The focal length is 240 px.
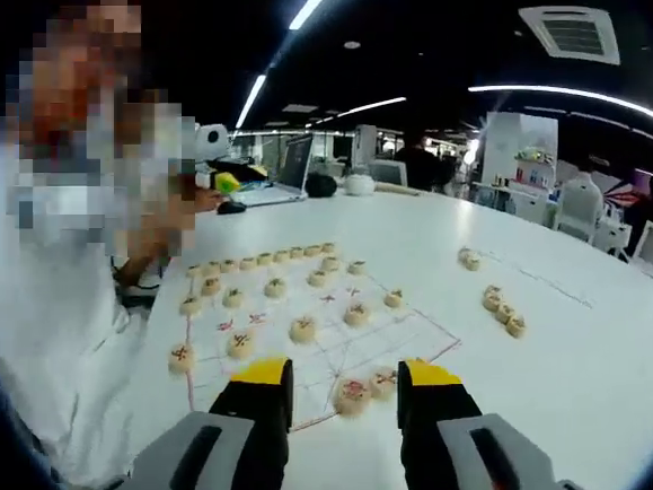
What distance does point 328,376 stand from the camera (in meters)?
0.18

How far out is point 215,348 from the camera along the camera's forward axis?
20.1 centimetres

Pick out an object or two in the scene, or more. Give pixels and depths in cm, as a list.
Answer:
- laptop (297, 166): 92.5 cm

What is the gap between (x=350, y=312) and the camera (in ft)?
0.80

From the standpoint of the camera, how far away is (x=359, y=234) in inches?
20.40

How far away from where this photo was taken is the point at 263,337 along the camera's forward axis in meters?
0.22

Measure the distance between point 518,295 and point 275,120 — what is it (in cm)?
661.4

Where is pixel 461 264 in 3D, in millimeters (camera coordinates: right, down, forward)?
(237, 34, 369)

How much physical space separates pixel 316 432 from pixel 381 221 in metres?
0.55

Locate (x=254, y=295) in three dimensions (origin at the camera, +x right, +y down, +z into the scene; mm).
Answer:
(-94, 64, 293)

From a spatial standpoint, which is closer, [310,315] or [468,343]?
[468,343]

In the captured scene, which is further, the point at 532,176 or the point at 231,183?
the point at 532,176

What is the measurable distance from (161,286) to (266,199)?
63.0cm

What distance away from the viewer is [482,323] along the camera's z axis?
22.2cm

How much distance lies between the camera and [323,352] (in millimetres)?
204

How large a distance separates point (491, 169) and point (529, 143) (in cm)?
133.8

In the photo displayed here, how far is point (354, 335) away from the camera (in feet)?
0.74

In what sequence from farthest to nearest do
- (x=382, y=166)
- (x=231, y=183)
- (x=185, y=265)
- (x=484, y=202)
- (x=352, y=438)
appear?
(x=484, y=202), (x=382, y=166), (x=185, y=265), (x=231, y=183), (x=352, y=438)
